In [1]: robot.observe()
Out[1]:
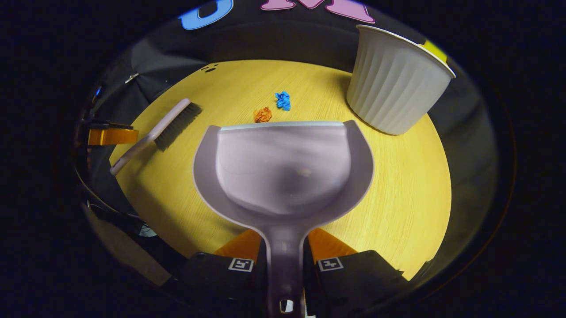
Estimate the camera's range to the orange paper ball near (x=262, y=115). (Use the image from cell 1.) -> 261 millimeters
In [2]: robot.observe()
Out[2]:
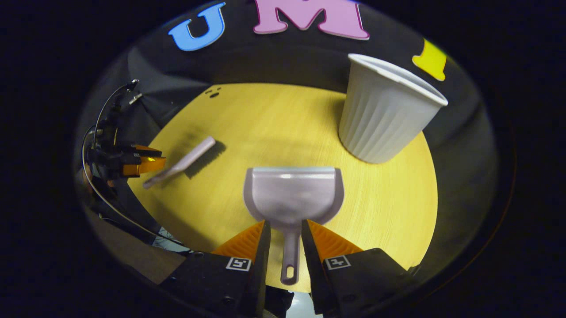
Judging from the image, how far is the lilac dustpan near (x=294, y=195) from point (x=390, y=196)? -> 239 millimeters
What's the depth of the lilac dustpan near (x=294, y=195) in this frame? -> 278 millimeters
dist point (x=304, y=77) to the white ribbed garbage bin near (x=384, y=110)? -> 415 millimeters
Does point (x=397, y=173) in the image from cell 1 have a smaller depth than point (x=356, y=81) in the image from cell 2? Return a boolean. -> false
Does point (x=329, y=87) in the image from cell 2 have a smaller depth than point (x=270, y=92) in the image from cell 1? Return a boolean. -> false
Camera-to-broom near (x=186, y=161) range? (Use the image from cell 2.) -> 286 millimeters
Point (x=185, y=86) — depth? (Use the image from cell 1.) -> 407 millimeters
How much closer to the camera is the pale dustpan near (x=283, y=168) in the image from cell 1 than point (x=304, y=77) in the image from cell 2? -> 274 millimeters
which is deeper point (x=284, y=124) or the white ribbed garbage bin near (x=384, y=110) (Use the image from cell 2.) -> point (x=284, y=124)
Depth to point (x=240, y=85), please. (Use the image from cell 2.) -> 594 millimeters
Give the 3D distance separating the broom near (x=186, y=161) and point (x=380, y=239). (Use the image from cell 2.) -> 497 millimeters
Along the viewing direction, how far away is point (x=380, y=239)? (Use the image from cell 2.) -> 215 millimeters
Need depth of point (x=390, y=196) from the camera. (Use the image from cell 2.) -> 263 millimeters
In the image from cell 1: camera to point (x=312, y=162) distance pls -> 181 millimeters
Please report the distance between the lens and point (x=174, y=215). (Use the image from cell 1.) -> 176 millimeters
